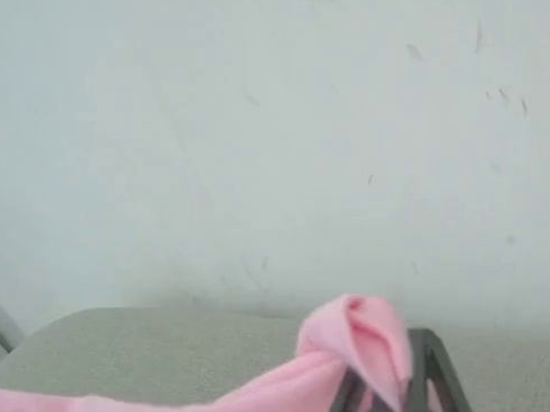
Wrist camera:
Q1. How far is point x=358, y=15 from where the picture was taken?
A: 23.8 cm
B: 51.1 cm
A1. B

Q2. How far is point x=329, y=225 from where the picture was taken?
A: 125.1 cm
B: 228.2 cm
C: 68.5 cm
A2. C

Q3. How far is point x=158, y=72 from where the picture was taken?
A: 137.8 cm
B: 67.6 cm
A3. B

Q4. How far is point x=400, y=224 from where the picture was taken?
A: 124.6 cm
B: 62.9 cm
A4. B

Q5. How far is point x=209, y=140 from where the picture was taken?
A: 101.1 cm
B: 48.5 cm
C: 70.0 cm
A5. C

Q6. How far is point x=57, y=55 from where the picture was taken?
A: 114.5 cm
B: 74.5 cm
A6. B

Q7. Tell me if point x=64, y=96 is beyond 200 cm from the camera.
A: Yes
B: No
A7. B

Q8. How far does point x=329, y=225 sit from point x=209, y=140?
A: 17.1 cm
B: 9.1 cm
A8. A

